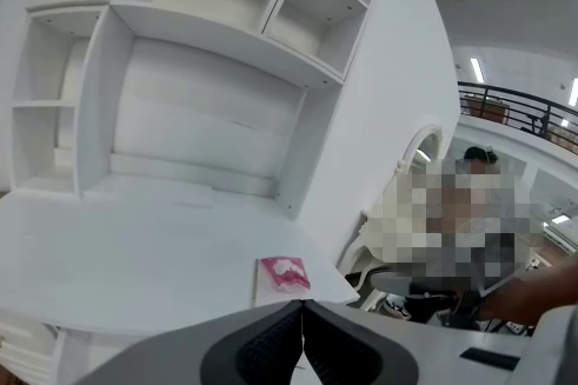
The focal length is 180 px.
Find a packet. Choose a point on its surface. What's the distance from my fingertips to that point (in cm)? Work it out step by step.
Where the fingertips would meet: pixel (312, 295), depth ~ 11.0 cm
Packet: pixel (284, 273), depth ~ 34.1 cm
Forward = object depth - fingertip depth = 34.1 - 11.0 = 23.1 cm
Right of the fingertips ~ -4.0 cm
Down from the fingertips ~ 6.6 cm
Total distance = sqrt(forward**2 + right**2 + down**2) = sqrt(23.1**2 + (-4.0)**2 + 6.6**2) = 24.4 cm
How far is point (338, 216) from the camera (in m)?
1.15
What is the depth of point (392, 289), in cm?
21.4
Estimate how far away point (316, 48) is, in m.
0.59
